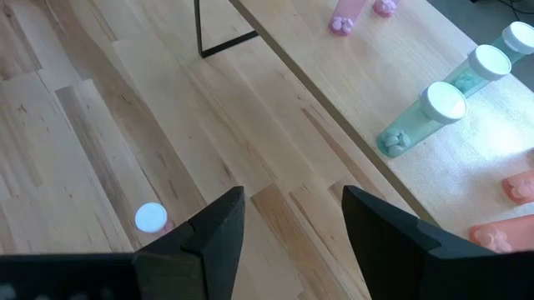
which nearer the pink bottle at (342, 12) or the white cap at (442, 97): The white cap.
3D distance between the white cap at (442, 97) and the pink bottle at (342, 12): 15.1 centimeters.
the white cap at (442, 97) aperture needed: 2.7 centimeters.
